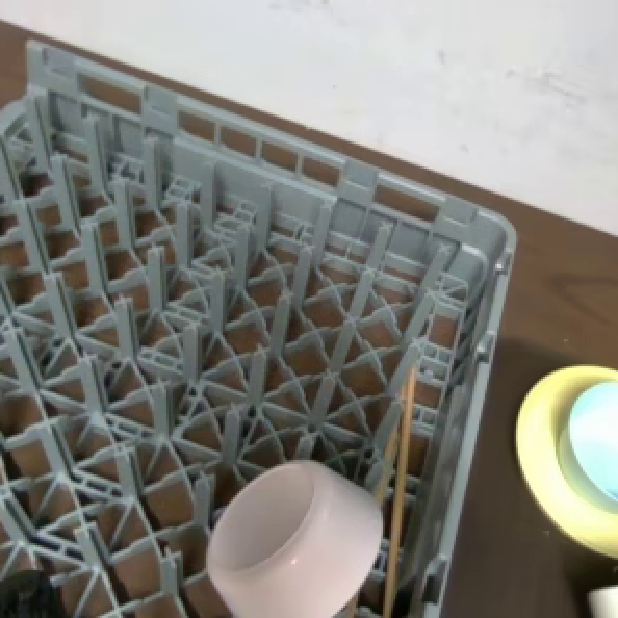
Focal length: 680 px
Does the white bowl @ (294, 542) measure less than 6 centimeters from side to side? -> No
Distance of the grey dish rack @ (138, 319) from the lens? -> ~57.7 centimeters
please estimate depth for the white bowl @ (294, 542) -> ~39.6 centimeters
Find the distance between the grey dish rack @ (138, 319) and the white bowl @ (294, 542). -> ~27.8 centimeters
